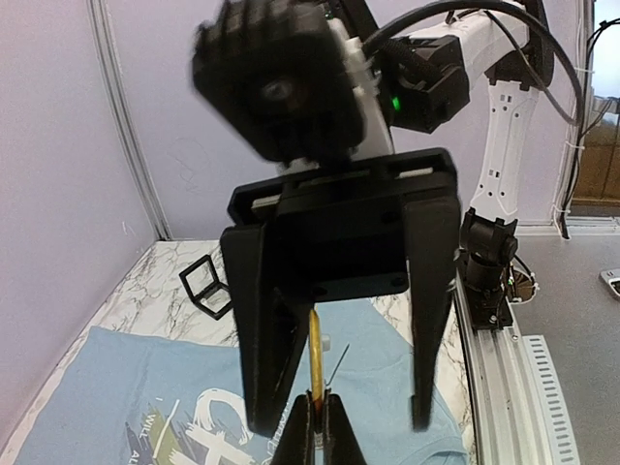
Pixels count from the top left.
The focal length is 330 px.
As for pixel column 237, row 96 and pixel column 440, row 232, the farther away is pixel column 440, row 232.
Between pixel column 197, row 184 and pixel column 574, row 277, the object deeper in the scene is pixel column 197, row 184.
The picture puts pixel column 435, row 123 at a depth of 0.197 metres.
The nearer to the camera, of pixel column 187, row 220 and pixel column 142, row 88, is pixel column 142, row 88.
The actual distance between pixel column 435, row 123 and pixel column 237, row 96 is close to 0.159 metres.
